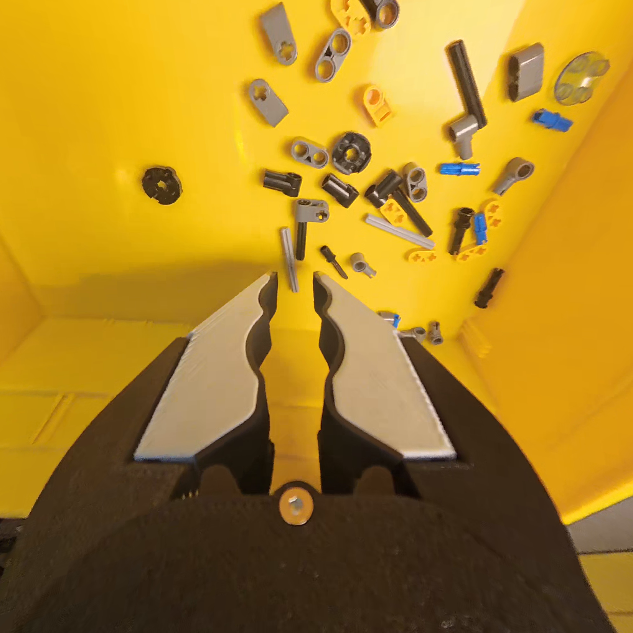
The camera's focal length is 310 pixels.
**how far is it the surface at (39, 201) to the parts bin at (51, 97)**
4.7 cm.

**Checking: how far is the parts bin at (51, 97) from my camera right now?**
10.6 cm.

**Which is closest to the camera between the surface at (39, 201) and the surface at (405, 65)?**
The surface at (405, 65).

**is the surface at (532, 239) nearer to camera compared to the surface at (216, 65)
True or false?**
False.

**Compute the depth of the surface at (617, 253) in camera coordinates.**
11.8 cm.

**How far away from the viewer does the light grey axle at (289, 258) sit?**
15.4 cm.

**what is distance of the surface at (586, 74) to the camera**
11.1 cm.

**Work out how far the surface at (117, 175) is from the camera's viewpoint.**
12.6 cm.

